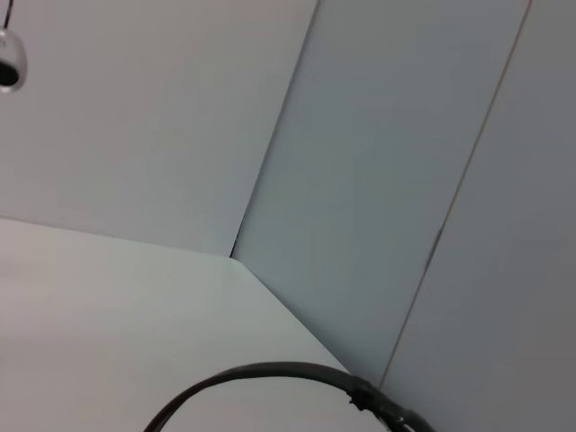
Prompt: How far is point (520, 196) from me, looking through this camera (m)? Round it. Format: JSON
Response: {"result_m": 0.53}

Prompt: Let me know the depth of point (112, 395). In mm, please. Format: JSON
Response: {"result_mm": 447}

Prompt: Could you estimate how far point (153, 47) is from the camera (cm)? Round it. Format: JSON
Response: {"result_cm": 76}

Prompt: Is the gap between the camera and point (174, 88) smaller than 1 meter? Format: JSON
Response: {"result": true}

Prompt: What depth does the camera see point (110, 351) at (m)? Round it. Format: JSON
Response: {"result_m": 0.51}

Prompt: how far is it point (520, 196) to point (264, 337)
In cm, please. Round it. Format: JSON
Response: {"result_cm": 33}

